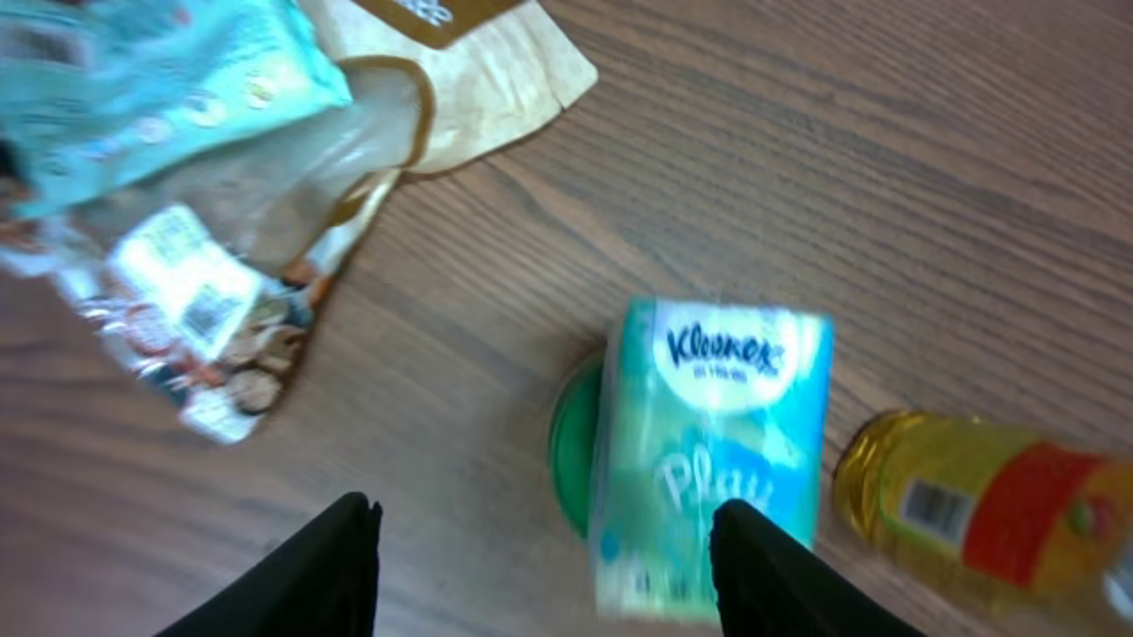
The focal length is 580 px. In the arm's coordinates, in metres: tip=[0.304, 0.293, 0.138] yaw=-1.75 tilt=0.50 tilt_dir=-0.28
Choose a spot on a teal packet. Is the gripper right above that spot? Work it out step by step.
Teal packet: pixel (717, 368)
Spot straight below the gripper: (542, 421)
Gap right in the image ≈ 0.039 m
Gap up in the image ≈ 0.025 m
Image right, in the arm's axes = (cos(yaw), sin(yaw)) = (cos(-1.75), sin(-1.75)) = (-0.178, -0.984)
Image up, in the arm's axes = (-sin(yaw), cos(yaw)) = (0.984, -0.178)
Move = gap right × image right + gap up × image up = 0.039 × (-0.178, -0.984) + 0.025 × (0.984, -0.178) = (0.018, -0.043) m
Target = tip + move = (0.304, 0.293) + (0.018, -0.043) = (0.322, 0.250) m
Length of the move = √(0.018² + (-0.043)²) = 0.047 m
Lined up (within 0.02 m)? 0.047 ≥ 0.02, so no
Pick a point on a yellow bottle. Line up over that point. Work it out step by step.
Yellow bottle: pixel (988, 506)
Spot straight below the gripper: (542, 421)
Gap right in the image ≈ 0.128 m
Gap up in the image ≈ -0.014 m
Image right, in the arm's axes = (cos(yaw), sin(yaw)) = (cos(-1.75), sin(-1.75)) = (-0.178, -0.984)
Image up, in the arm's axes = (-sin(yaw), cos(yaw)) = (0.984, -0.178)
Move = gap right × image right + gap up × image up = 0.128 × (-0.178, -0.984) + (-0.014) × (0.984, -0.178) = (-0.037, -0.123) m
Target = tip + move = (0.304, 0.293) + (-0.037, -0.123) = (0.267, 0.170) m
Length of the move = √((-0.037)² + (-0.123)²) = 0.128 m
Lined up before moving (within 0.02 m)? 0.128 ≥ 0.02, so no
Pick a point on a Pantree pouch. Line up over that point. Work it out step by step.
Pantree pouch: pixel (195, 262)
Spot straight below the gripper: (542, 421)
Gap right in the image ≈ -0.125 m
Gap up in the image ≈ 0.060 m
Image right, in the arm's axes = (cos(yaw), sin(yaw)) = (cos(-1.75), sin(-1.75)) = (-0.178, -0.984)
Image up, in the arm's axes = (-sin(yaw), cos(yaw)) = (0.984, -0.178)
Move = gap right × image right + gap up × image up = -0.125 × (-0.178, -0.984) + 0.060 × (0.984, -0.178) = (0.081, 0.112) m
Target = tip + move = (0.304, 0.293) + (0.081, 0.112) = (0.385, 0.405) m
Length of the move = √(0.081² + 0.112²) = 0.138 m
Lined up before moving (within 0.02 m)? 0.138 ≥ 0.02, so no
